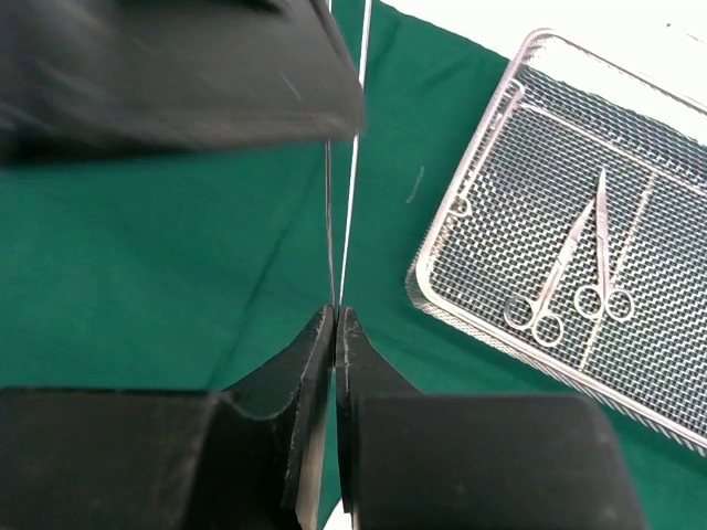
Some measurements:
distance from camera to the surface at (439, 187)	37.9 cm
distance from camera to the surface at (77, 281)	34.0 cm
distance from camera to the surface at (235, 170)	36.8 cm
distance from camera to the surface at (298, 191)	36.8 cm
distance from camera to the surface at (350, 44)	40.1 cm
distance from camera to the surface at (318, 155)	37.6 cm
